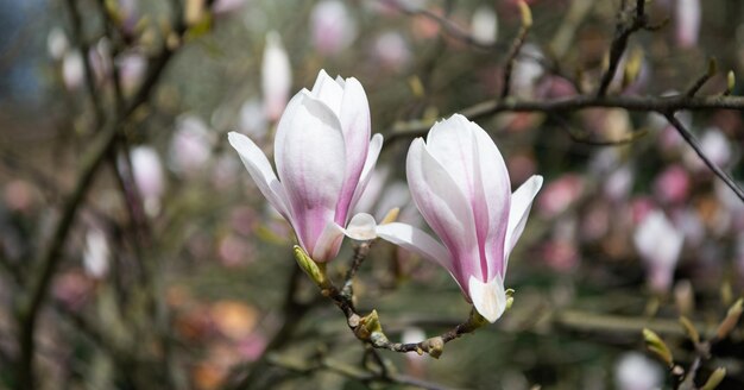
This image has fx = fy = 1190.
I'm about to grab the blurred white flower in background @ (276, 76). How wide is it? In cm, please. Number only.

2.5

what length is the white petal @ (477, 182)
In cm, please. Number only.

7.8

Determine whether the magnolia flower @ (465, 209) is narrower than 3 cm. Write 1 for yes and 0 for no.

0

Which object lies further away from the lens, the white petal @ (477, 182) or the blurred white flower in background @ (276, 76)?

blurred white flower in background

